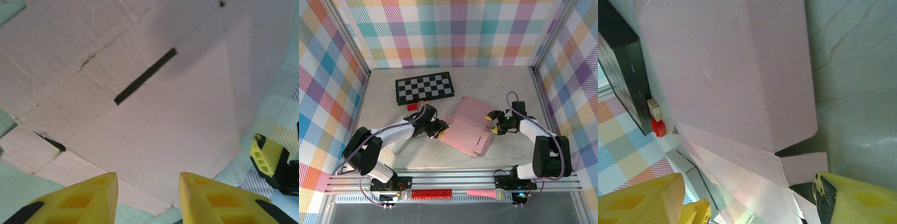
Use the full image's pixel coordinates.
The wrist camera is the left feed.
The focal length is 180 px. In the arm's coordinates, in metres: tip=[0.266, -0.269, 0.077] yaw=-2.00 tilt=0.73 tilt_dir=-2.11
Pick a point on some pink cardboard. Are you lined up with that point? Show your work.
Pink cardboard: at (163, 116)
Spot straight below the gripper: (93, 132)
Offset right in the picture ≈ 0.069 m
Offset up in the picture ≈ -0.014 m (measured parallel to the ground, though from here the point appears above the landing spot)
Picture right, in the arm's axes = (cos(yaw), sin(yaw)) = (cos(-2.00), sin(-2.00)) = (-0.416, -0.909)
Picture up, in the arm's axes = (-sin(yaw), cos(yaw)) = (0.909, -0.416)
Move = offset right × picture right + offset up × picture up = 0.069 × (-0.416, -0.909) + (-0.014) × (0.909, -0.416) = (-0.041, -0.057) m
Target = tip + move = (0.266, -0.269) + (-0.041, -0.057) = (0.225, -0.326) m
Length of the move = √((-0.041)² + (-0.057)²) = 0.070 m
Lined up (within 0.02 m)? 0.070 ≥ 0.02, so no
